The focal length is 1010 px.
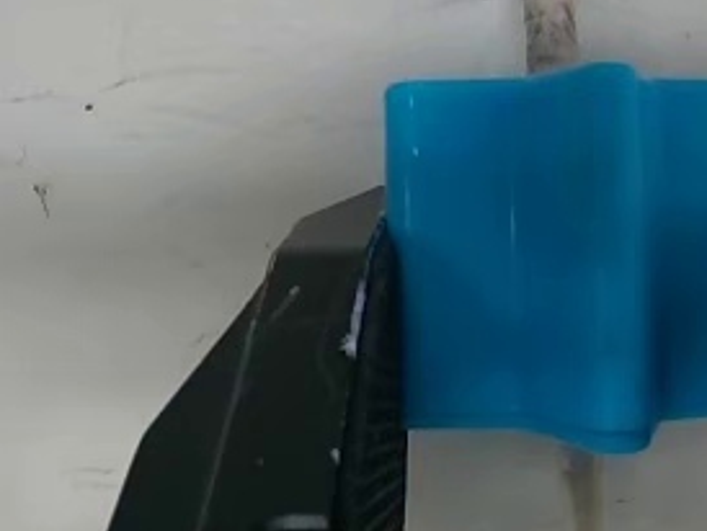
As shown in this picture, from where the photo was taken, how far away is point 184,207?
111 millimetres

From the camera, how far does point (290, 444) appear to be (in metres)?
0.066

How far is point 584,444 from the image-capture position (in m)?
0.081

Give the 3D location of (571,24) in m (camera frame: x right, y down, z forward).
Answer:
(0.023, -0.025, 0.102)

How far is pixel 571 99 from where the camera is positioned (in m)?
0.080

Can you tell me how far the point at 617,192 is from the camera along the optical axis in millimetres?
77

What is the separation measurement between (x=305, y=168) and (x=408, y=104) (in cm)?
2.5

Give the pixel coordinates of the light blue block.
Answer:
[574,251]

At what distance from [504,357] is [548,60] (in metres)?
0.034

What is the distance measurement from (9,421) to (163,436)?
2.05 inches

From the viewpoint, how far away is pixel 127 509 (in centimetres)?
6.6

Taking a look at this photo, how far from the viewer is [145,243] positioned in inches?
4.42

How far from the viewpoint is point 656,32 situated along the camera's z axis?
0.335 feet

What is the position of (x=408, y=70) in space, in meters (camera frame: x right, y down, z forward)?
(0.006, -0.021, 0.107)

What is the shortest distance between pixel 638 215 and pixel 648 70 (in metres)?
0.031
